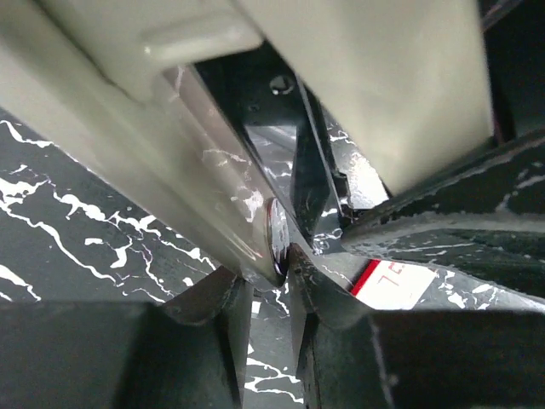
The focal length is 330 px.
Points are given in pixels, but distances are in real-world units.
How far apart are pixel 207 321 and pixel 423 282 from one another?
0.654ft

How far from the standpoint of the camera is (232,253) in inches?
3.44

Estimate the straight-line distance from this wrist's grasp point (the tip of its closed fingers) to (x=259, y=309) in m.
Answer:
0.100

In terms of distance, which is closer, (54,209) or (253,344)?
(54,209)

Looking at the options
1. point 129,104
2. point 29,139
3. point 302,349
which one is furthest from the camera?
point 29,139

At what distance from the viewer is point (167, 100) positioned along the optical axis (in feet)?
0.198

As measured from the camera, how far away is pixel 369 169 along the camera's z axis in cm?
22.0

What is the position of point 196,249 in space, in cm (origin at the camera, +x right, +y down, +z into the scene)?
(-5.2, 2.8, 22.4)

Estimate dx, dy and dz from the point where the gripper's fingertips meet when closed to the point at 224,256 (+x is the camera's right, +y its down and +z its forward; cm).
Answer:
(-1.1, -0.7, -6.3)

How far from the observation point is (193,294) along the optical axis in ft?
0.287

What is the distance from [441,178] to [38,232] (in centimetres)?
24.3

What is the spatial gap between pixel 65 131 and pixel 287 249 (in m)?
0.098

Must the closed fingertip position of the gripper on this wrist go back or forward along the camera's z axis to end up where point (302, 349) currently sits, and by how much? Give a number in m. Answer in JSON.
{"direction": "back", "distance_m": 0.051}

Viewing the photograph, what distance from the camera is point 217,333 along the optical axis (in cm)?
7.0

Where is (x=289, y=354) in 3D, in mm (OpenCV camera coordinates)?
(12, 107, 241)

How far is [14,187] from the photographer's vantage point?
8.28 inches

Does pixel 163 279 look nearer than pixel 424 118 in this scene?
No

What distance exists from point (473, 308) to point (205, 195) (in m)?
0.246

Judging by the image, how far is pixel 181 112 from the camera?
64mm

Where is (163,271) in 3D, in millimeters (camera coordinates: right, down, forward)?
(-75, 43, 225)

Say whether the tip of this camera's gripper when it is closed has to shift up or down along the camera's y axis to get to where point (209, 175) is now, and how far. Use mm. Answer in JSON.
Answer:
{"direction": "up", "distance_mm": 26}

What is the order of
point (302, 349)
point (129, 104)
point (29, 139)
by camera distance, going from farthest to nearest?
point (29, 139), point (302, 349), point (129, 104)

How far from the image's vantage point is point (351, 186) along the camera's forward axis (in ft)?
0.726

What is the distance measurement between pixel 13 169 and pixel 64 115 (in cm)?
21.4

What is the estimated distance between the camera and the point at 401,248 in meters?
0.082

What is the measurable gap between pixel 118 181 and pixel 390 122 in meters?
0.046

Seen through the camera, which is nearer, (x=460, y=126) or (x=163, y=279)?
(x=460, y=126)
